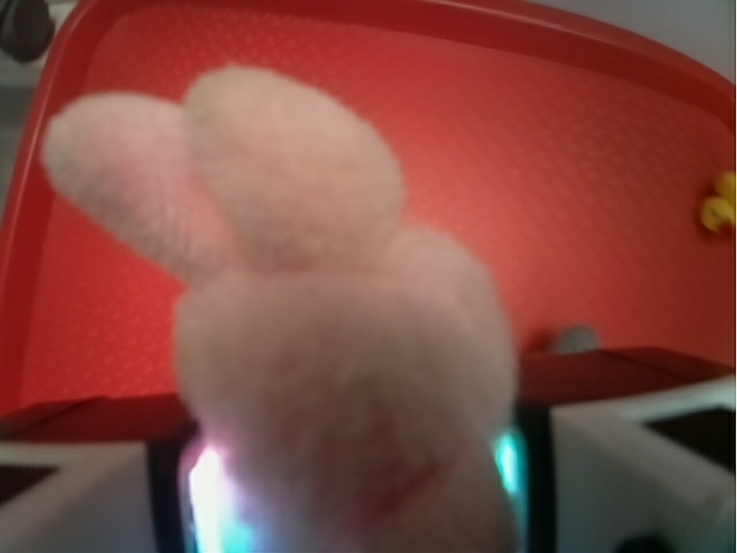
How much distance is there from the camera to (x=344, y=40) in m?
0.187

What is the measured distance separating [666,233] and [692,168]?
0.126 ft

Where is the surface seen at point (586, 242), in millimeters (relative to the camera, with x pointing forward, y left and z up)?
(178, -114, 19)

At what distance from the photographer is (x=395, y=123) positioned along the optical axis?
18.5 centimetres

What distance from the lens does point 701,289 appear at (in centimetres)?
17.5

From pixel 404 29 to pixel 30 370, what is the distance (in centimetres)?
26.6

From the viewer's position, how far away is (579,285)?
178 mm

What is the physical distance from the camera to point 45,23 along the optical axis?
20.0 cm

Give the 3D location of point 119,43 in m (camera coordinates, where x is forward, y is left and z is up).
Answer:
(0.194, 0.127, 0.131)

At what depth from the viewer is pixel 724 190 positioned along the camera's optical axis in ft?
0.539

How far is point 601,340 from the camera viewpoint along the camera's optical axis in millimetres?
177

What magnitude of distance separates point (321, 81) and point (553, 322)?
163 mm

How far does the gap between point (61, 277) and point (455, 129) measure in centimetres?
21.6

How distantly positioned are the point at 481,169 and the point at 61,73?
0.225 meters

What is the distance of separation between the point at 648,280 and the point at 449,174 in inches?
4.36

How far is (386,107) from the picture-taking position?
0.185m

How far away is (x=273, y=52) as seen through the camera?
0.189m

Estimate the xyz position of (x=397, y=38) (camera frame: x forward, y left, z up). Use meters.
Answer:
(0.186, -0.024, 0.123)
